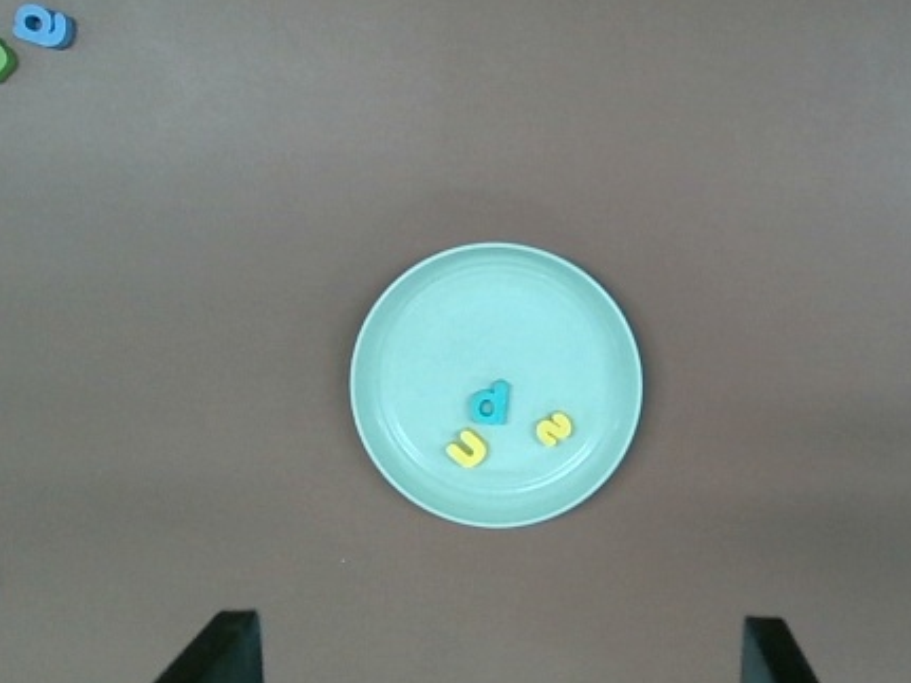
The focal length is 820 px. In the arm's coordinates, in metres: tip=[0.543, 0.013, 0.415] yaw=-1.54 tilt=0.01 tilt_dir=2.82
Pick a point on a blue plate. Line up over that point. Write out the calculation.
Blue plate: at (495, 343)
Spot straight below the gripper: (544, 347)
Offset right in the picture ≈ -0.035 m
Offset up in the picture ≈ 0.004 m
Picture right, in the arm's axes = (cos(yaw), sin(yaw)) = (cos(-1.54), sin(-1.54)) = (0.031, -1.000)
Picture up, in the arm's axes = (-sin(yaw), cos(yaw)) = (1.000, 0.031)
Move = offset right · picture right + offset up · picture up = -0.035 · (0.031, -1.000) + 0.004 · (1.000, 0.031) = (0.003, 0.035) m
New position = tip + move = (0.543, 0.013) + (0.003, 0.035) = (0.546, 0.048) m
Length of the move = √(0.003² + 0.035²) = 0.035 m
Already lined up (within 0.02 m)? 0.035 ≥ 0.02, so no
